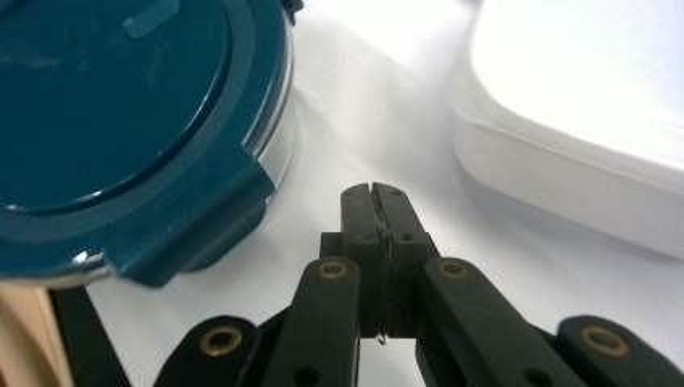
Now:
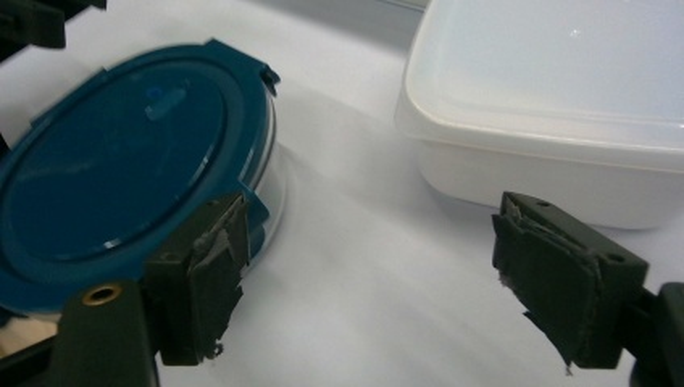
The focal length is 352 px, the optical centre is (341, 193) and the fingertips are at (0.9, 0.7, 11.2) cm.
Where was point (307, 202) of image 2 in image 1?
[314, 160]
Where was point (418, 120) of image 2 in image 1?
[475, 97]
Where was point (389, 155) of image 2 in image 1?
[418, 120]
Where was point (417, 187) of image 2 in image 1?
[445, 164]
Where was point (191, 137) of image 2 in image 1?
[184, 70]
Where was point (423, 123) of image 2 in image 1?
[483, 103]
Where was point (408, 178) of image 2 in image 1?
[437, 151]
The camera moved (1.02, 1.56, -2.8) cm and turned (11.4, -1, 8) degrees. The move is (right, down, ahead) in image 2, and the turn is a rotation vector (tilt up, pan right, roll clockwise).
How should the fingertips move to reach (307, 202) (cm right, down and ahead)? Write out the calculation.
Same point in image 1: (314, 160)
Lens distortion: small
With the camera's turn undone = (314, 160) rotated by (-11.4, 1, -8) degrees = (321, 234)
Disparity in y = 234 − 202 = 32 px
Pixels from centre = 234 − 193 = 41 px
Depth = (focal length × move down − pixels from centre × move ahead) / disparity = (352 × 1.56 − 41 × (-2.8)) / 32 = (549.12 − (-114.8)) / 32 = 663.92 / 32 = 20.7 cm
Right of the camera = (x − centre x) × depth / focal length = (307 − 341) × 20.7 / 352 = -2.0 cm
Down from the camera = (y − centre y) × depth / focal length = (202 − 193) × 20.7 / 352 = 0.5 cm
From the fingertips = (right, down, depth) − fingertips = (-2.0, 0.5, 20.7) − (0.9, 0.7, 11.2) = (-2.9, -0.2, 9.5) cm
If I closed now, would that point be between the fingertips? no
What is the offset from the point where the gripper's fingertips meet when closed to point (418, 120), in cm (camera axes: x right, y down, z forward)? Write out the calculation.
Same point in image 1: (475, 97)
Lens distortion: small
With the camera's turn undone = (475, 97) rotated by (-11.4, 1, -8) degrees = (467, 151)
Disparity in x = 467 − 418 = 49 px
Pixels from centre = 467 − 341 = 126 px
Depth = (focal length × move right − pixels from centre × move ahead) / disparity = (352 × 1.02 − 126 × (-2.8)) / 49 = (359.04 − (-352.8)) / 49 = 711.84 / 49 = 14.5 cm
Right of the camera = (x − centre x) × depth / focal length = (418 − 341) × 14.5 / 352 = 3.2 cm
Down from the camera = (y − centre y) × depth / focal length = (120 − 193) × 14.5 / 352 = -3.0 cm
From the fingertips = (right, down, depth) − fingertips = (3.2, -3.0, 14.5) − (0.9, 0.7, 11.2) = (2.3, -3.7, 3.3) cm
If I closed now, would that point be between the fingertips? no
